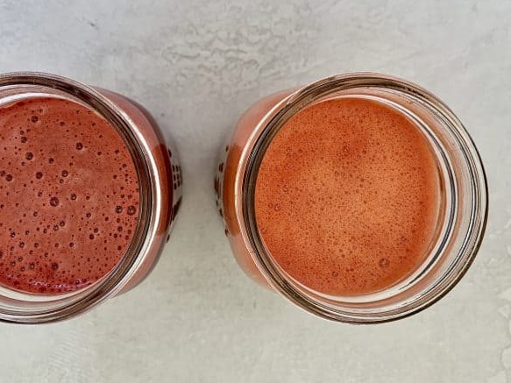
Operator: Can you estimate how wide the liquid inside jar at 349,196 actually is?
1) 12 centimeters 2) 43 centimeters 3) 23 centimeters 4) 6 centimeters
Robot: 4
Operator: Please report the distance between the lens and the liquid inside jar at 349,196.
1) 27 centimeters 2) 16 centimeters 3) 75 centimeters 4) 45 centimeters
Robot: 1
Operator: What depth would a depth sensor at the camera report for the jar rim at 54,301?
1) 38 centimeters 2) 90 centimeters 3) 59 centimeters 4) 25 centimeters
Robot: 4
Operator: Using depth, how far is the jar rim at 54,301 from the liquid inside jar at 349,196?
1) 10 centimeters 2) 5 centimeters
Robot: 1
